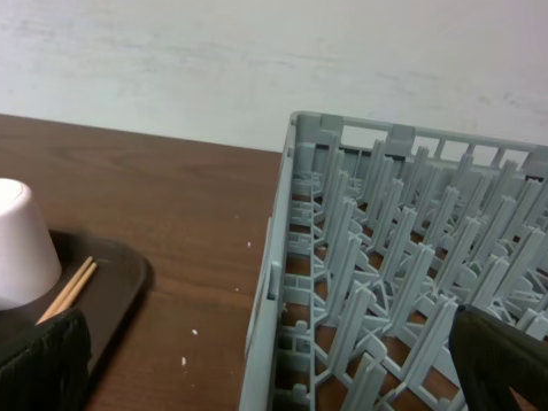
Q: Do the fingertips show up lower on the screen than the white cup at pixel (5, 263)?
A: Yes.
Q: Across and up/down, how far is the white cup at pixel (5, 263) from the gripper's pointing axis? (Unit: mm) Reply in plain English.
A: To center the white cup at pixel (5, 263) on the tool axis, the gripper moves 188 millimetres left and 82 millimetres down.
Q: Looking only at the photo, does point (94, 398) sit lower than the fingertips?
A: Yes.
